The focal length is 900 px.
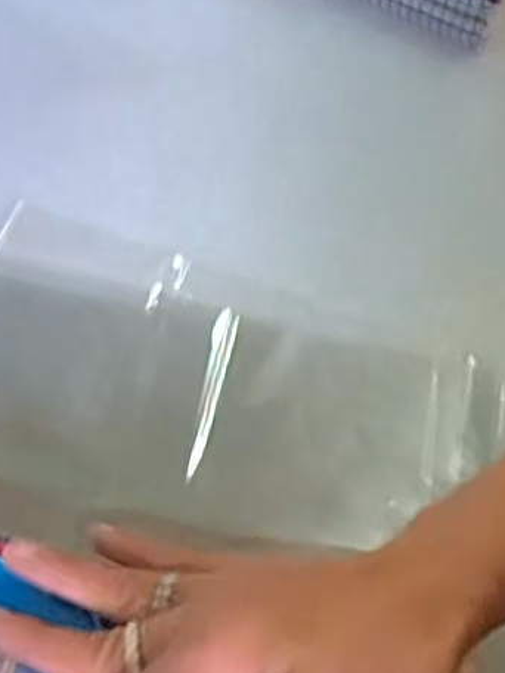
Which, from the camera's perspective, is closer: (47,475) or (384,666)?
(384,666)

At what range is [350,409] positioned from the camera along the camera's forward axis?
434 mm

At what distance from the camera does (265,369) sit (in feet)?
1.429

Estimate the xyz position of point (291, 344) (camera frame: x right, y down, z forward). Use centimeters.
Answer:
(1.9, 0.3, 44.0)

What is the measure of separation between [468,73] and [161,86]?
17.6cm

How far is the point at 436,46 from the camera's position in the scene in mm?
505

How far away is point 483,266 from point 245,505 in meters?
0.166

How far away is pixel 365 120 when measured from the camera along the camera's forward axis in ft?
1.598

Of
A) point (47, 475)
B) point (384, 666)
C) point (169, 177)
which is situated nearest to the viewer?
point (384, 666)

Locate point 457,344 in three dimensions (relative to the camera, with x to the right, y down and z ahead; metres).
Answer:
(0.098, 0.003, 0.442)

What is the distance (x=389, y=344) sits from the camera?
443 mm

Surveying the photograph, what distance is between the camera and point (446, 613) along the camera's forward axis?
0.299m

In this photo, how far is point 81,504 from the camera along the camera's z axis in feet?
1.344

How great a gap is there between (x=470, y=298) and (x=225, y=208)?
131 millimetres

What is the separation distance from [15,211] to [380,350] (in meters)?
0.196

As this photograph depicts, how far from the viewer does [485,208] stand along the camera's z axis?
47.0cm

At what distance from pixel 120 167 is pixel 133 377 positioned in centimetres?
11.7

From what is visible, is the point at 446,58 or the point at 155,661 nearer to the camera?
the point at 155,661

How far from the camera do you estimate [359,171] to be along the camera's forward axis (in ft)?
1.565

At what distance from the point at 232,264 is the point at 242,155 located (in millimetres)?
66

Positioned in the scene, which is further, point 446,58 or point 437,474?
point 446,58

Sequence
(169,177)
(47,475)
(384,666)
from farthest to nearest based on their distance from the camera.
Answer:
(169,177) > (47,475) > (384,666)

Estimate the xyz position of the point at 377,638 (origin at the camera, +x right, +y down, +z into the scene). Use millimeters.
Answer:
(38, 89, 293)
